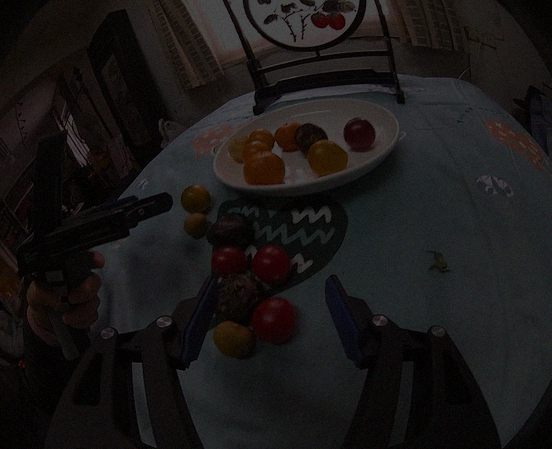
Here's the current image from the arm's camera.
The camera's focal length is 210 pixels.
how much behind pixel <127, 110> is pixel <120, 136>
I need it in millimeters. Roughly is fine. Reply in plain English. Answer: 194 mm behind.
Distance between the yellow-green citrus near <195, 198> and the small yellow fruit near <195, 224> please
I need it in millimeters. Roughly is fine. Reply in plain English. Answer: Roughly 39 mm in a straight line.
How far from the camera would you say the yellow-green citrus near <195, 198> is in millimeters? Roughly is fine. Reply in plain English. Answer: It's 248 mm away.
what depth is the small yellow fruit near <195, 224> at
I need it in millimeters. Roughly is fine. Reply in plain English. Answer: The camera is 227 mm from the small yellow fruit near <195, 224>.
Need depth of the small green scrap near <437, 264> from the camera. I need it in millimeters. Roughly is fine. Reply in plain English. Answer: 122 mm.
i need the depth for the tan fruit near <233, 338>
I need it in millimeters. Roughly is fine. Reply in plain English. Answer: Roughly 123 mm from the viewpoint.
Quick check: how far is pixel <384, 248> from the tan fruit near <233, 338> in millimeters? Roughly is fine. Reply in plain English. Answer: Around 129 mm.
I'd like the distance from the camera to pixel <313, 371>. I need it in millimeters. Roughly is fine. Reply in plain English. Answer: Estimated at 110 mm.
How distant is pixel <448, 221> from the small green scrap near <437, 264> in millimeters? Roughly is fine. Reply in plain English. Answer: Best guess: 46 mm.
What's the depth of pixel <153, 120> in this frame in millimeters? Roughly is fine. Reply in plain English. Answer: Maybe 1266 mm.
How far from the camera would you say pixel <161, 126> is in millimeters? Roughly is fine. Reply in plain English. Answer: About 1103 mm from the camera.
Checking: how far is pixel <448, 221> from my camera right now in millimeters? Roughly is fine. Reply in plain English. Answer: That's 138 mm.
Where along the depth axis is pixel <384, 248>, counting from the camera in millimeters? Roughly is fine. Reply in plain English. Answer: It's about 151 mm away.
